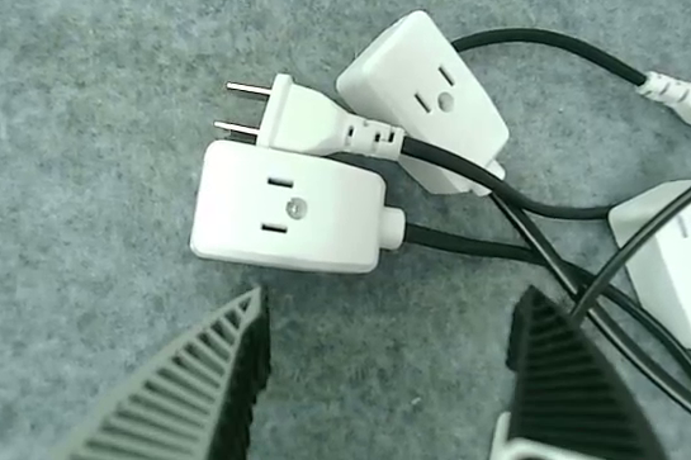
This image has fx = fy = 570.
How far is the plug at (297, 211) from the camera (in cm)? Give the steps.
Actual size ≈ 5.7 cm
Opposite edges: (198, 196), (403, 228)
Size in pixels = √((403 - 198)² + (228 - 196)²) = 207 px
Distance from the camera = focal length · actual size / size in pixels = 570 · 5.7 / 207 = 15.7 cm
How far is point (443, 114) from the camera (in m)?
0.165
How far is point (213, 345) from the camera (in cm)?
10.3
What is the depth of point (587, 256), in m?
0.192
